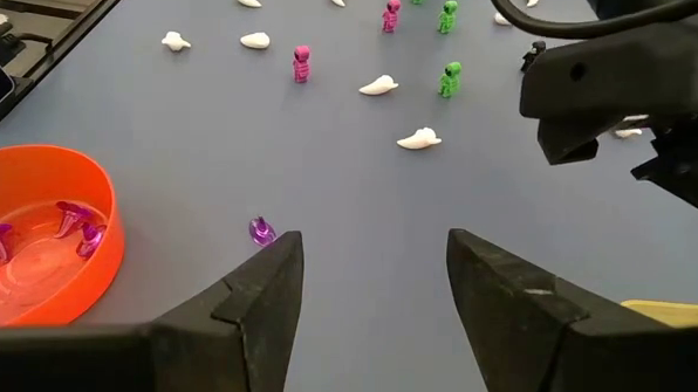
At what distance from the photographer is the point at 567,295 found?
7.0 centimetres

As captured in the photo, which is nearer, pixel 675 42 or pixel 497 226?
pixel 675 42

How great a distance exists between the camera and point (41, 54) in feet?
1.093

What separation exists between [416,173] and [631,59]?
19.0cm

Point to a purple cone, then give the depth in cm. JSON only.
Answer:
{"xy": [261, 228], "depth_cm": 25.8}

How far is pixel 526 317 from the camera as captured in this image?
0.235ft

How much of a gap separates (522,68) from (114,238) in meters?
0.403

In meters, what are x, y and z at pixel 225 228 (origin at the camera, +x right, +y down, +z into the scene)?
(-0.085, 0.022, 0.259)

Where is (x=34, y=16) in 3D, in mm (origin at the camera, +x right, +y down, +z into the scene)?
(-317, -180, 369)

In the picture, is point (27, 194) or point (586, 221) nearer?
point (27, 194)

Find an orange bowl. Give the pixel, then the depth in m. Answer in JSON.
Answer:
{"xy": [35, 233], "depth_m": 0.238}

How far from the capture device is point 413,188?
0.297m

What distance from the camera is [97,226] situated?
240mm

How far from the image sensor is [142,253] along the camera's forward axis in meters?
0.242

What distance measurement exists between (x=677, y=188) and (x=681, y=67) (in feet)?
0.247

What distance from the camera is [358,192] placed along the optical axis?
28.9 centimetres

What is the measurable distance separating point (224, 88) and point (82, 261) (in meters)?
0.184

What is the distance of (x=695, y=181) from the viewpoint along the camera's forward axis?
0.160 metres

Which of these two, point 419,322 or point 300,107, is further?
point 300,107
